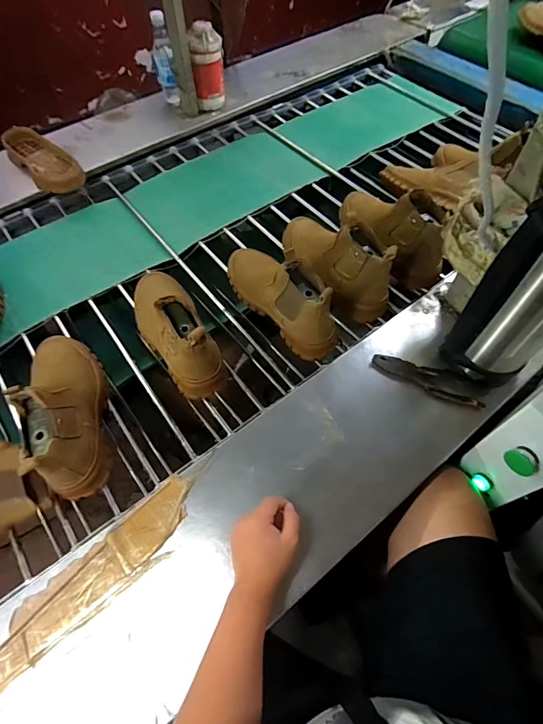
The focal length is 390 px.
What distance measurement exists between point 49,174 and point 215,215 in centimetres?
45.9

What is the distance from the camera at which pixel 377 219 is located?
85.5 cm

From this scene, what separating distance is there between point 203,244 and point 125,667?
2.630 ft

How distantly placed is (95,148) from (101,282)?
1.774ft

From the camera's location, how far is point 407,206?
759mm

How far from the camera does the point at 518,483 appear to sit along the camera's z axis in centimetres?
58.0

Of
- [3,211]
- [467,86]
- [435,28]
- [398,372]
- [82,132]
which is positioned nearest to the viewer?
[398,372]

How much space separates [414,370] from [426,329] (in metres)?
0.118

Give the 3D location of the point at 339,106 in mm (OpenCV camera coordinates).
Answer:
(228, -853, 1297)

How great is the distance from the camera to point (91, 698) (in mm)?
463

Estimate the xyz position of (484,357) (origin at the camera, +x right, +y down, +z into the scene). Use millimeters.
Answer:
(348, -8, 634)

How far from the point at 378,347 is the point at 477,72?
1368mm

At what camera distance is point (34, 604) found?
1.675 ft

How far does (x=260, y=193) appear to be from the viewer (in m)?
1.033

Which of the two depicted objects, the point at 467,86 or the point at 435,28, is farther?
the point at 435,28

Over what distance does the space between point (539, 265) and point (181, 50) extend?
109.1cm

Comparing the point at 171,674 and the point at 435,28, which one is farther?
the point at 435,28

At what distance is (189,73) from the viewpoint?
110.5 centimetres

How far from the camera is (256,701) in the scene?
0.392 meters

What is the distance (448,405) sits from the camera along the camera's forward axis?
660 mm

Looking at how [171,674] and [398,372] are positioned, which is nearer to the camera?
[171,674]

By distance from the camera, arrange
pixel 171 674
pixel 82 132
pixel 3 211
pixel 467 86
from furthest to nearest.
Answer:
pixel 467 86 > pixel 82 132 > pixel 3 211 > pixel 171 674

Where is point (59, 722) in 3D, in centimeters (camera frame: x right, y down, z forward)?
(-24.8, 42.2, 45.5)
